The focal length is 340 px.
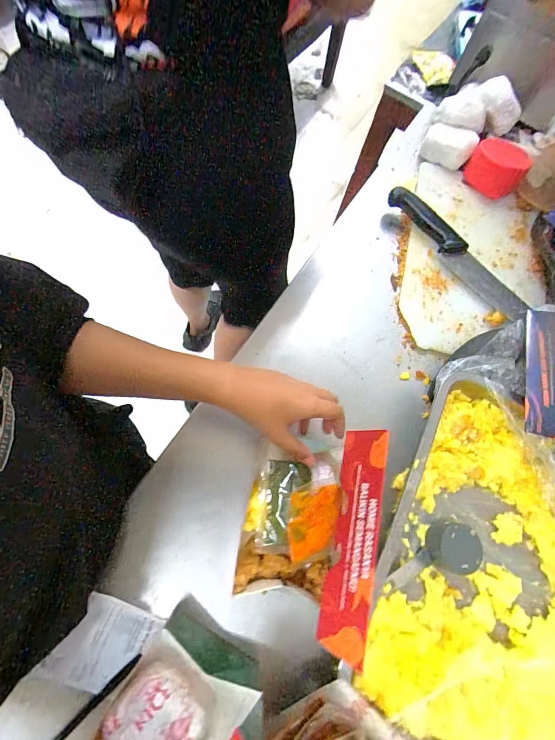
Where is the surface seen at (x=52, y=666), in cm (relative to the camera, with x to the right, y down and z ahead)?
(-22.3, 29.4, 34.0)

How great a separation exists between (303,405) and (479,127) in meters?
0.644

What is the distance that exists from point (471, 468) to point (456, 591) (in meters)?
0.143

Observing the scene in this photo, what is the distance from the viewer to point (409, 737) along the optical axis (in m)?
0.322

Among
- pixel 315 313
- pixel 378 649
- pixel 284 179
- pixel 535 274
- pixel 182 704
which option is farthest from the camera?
pixel 284 179

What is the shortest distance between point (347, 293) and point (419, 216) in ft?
0.617

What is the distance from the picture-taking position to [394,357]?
1.639ft

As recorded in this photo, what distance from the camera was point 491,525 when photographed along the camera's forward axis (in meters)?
0.438

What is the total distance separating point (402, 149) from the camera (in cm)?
64.0

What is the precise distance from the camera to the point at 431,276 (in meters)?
0.537

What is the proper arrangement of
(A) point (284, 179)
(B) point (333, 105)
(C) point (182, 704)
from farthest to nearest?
1. (B) point (333, 105)
2. (A) point (284, 179)
3. (C) point (182, 704)

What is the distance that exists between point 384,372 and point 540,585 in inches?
12.62

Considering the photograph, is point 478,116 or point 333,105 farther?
point 333,105

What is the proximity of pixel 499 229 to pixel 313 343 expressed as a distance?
396 mm

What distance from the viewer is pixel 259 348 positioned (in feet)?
1.559

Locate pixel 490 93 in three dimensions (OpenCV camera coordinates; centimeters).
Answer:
(36.0, -46.7, 58.0)

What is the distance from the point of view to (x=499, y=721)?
34.1 cm

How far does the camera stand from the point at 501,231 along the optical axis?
1.914ft

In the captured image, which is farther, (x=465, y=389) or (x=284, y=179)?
(x=284, y=179)

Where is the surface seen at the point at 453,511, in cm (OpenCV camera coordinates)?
(22.9, 18.4, 44.7)

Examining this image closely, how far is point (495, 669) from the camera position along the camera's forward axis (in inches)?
14.22

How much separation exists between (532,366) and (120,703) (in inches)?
22.87

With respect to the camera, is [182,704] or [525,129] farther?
[525,129]
